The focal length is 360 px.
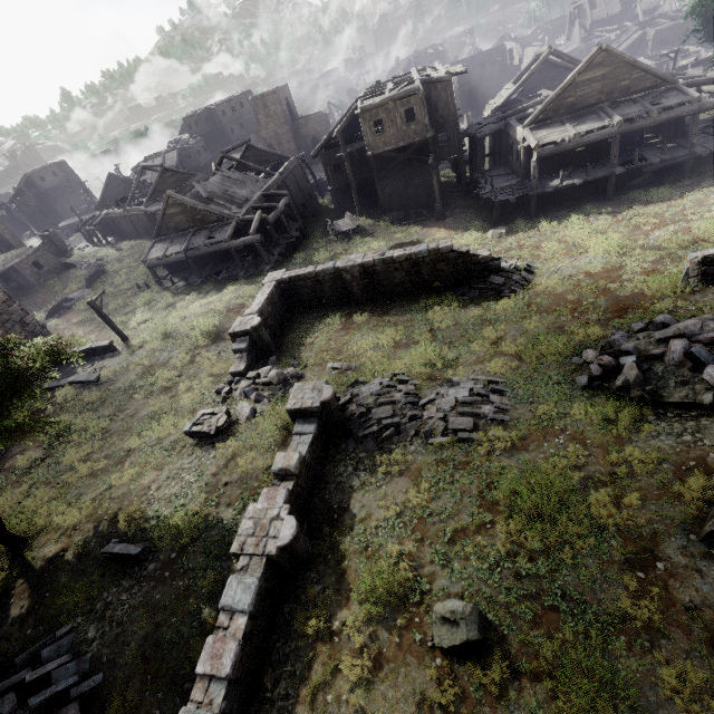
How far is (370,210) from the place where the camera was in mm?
34562

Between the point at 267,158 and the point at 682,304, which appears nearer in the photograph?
the point at 682,304

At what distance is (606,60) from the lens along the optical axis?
69.5 feet

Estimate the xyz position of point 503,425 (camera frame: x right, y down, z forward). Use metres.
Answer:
(4.53, 2.12, 11.03)

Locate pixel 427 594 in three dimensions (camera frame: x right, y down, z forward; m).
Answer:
(1.57, 5.25, 7.90)

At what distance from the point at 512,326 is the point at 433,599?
11246 mm

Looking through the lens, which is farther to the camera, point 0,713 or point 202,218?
point 202,218

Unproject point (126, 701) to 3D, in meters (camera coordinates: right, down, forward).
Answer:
(-5.15, 7.70, 7.98)

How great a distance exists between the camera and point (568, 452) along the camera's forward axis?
9.28m

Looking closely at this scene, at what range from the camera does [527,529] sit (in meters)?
8.25

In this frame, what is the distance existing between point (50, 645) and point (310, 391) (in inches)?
374

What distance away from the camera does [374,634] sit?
768 centimetres

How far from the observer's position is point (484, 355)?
47.0ft

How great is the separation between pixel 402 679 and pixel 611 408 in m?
8.42

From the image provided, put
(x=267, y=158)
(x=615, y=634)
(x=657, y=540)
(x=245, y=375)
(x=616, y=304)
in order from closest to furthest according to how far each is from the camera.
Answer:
(x=615, y=634) < (x=657, y=540) < (x=616, y=304) < (x=245, y=375) < (x=267, y=158)

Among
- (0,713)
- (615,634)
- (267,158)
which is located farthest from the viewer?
(267,158)

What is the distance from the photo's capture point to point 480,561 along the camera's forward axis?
313 inches

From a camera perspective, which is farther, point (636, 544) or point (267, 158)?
point (267, 158)

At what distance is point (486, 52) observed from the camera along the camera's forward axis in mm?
58062

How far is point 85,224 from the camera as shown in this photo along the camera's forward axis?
48000 mm

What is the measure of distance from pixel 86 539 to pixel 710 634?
51.9 ft

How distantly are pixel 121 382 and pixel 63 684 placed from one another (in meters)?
13.7

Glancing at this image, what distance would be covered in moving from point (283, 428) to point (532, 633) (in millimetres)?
9860
